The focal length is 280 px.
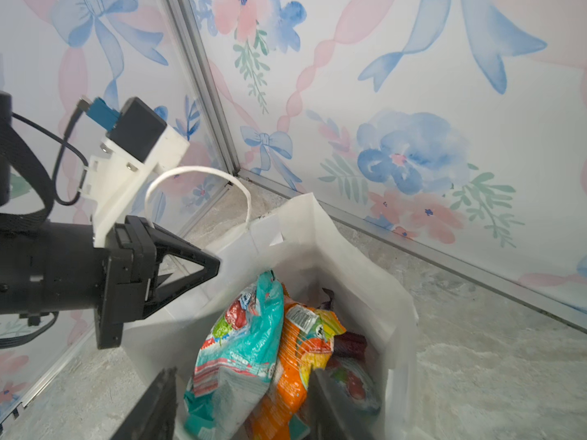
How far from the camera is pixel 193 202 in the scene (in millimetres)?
671

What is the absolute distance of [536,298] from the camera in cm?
46.8

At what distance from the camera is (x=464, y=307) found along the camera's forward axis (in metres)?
0.46

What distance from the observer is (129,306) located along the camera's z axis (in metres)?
0.17

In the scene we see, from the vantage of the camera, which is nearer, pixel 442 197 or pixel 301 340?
pixel 301 340

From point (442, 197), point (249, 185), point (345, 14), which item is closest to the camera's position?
point (345, 14)

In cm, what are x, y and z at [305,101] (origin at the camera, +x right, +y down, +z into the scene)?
(1.4, -18.7, 48.2)

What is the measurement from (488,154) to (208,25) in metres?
0.47

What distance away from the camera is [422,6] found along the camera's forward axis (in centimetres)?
32.5

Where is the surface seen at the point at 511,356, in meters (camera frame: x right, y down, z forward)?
(0.276, 0.168, 0.419)

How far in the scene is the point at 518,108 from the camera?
34.6 centimetres

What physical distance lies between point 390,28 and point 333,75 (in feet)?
0.30

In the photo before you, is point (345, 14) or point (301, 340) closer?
point (301, 340)

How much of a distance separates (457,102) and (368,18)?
0.14 m

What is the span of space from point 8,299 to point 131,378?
372 millimetres

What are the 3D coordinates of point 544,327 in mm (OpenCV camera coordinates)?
(327, 136, 439)

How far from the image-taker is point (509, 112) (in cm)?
35.2

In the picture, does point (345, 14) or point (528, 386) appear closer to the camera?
point (345, 14)

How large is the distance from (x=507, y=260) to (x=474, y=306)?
8.2 centimetres

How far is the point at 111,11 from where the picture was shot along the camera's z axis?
389 millimetres

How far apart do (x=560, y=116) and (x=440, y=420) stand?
0.34 meters

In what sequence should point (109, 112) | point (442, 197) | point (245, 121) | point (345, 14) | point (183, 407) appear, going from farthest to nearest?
point (245, 121)
point (442, 197)
point (345, 14)
point (183, 407)
point (109, 112)

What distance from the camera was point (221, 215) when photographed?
2.017 feet
